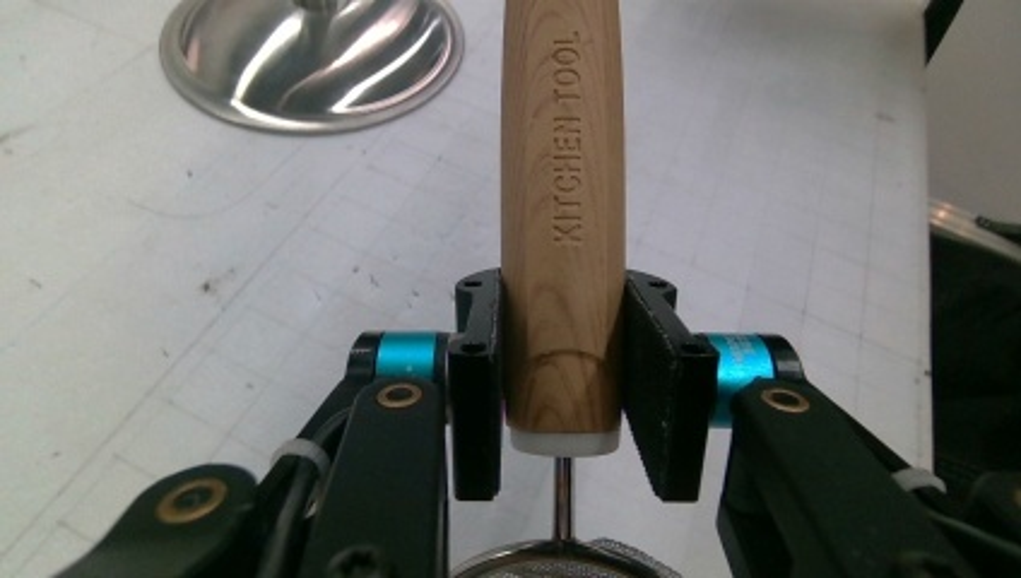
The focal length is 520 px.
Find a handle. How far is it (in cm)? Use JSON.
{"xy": [562, 162], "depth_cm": 9.3}
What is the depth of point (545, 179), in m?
0.094
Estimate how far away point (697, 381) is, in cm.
7.3
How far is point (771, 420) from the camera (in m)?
0.066
